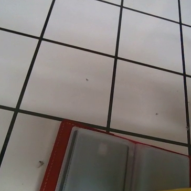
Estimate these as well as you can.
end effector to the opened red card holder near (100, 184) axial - 3 inches
